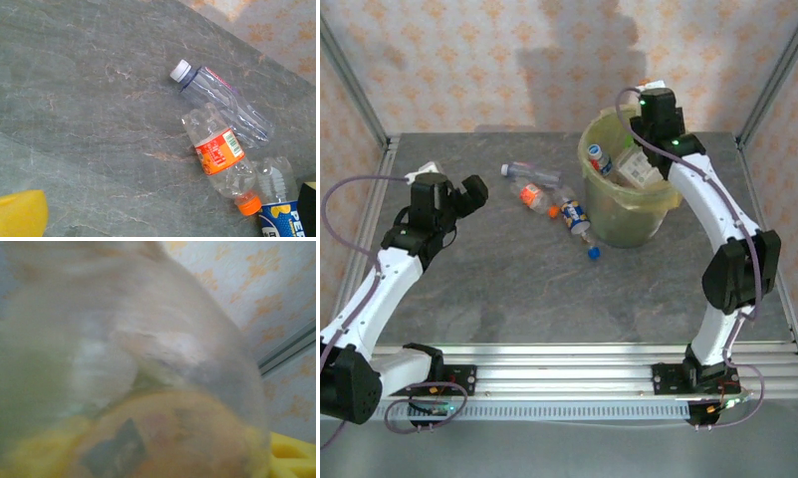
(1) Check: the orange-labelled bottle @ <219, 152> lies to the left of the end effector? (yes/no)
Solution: no
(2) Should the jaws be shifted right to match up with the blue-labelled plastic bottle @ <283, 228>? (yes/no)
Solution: yes
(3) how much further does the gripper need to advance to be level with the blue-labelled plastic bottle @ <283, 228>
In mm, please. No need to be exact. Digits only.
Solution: 155
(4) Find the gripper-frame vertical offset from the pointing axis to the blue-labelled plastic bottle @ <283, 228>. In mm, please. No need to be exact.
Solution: 216 down
